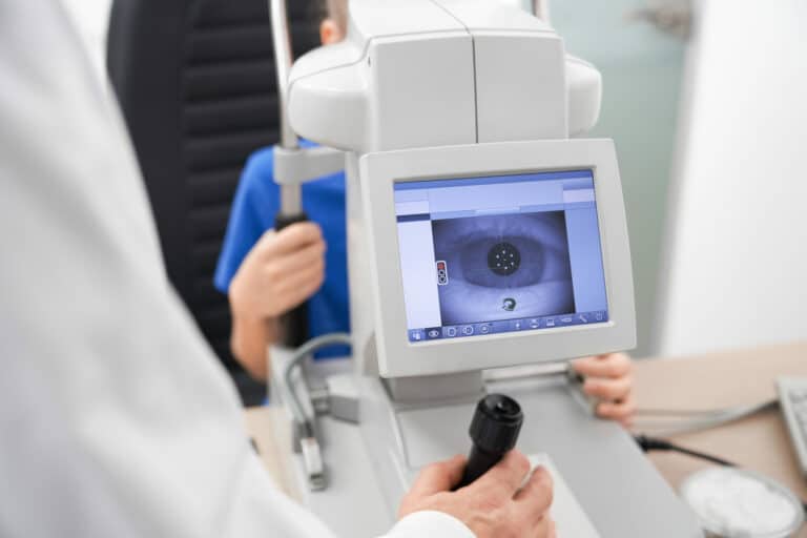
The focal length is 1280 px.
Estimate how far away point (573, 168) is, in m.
0.94
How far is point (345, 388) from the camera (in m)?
1.15
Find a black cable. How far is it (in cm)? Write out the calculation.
Position in the image: (676, 448)
Endpoints: (635, 438), (737, 466)
Apparent span = √((737 - 635)² + (466 - 438)²) = 106 px
Actual span ≈ 10.2 cm
Distance from the camera = focal length · actual span / apparent span = 1280 · 10.2 / 106 = 123.2 cm
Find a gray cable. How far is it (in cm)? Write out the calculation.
Position in the image: (708, 419)
Endpoints: (637, 427), (778, 405)
Apparent span = √((778 - 637)² + (427 - 405)²) = 143 px
Actual span ≈ 14.6 cm
Distance from the camera = focal length · actual span / apparent span = 1280 · 14.6 / 143 = 130.7 cm
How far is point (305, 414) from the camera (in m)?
1.15
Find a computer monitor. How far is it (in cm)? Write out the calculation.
Position in the image: (498, 255)
Endpoints: (376, 264), (626, 245)
Apparent span = √((626 - 376)² + (264 - 245)²) = 251 px
Actual span ≈ 18.3 cm
Distance from the camera = focal length · actual span / apparent span = 1280 · 18.3 / 251 = 93.3 cm
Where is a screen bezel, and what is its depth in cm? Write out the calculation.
Position in the image: (490, 345)
Endpoints: (370, 263), (628, 248)
Apparent span = √((628 - 370)² + (263 - 248)²) = 258 px
Actual span ≈ 18.8 cm
Distance from the camera = focal length · actual span / apparent span = 1280 · 18.8 / 258 = 93.3 cm
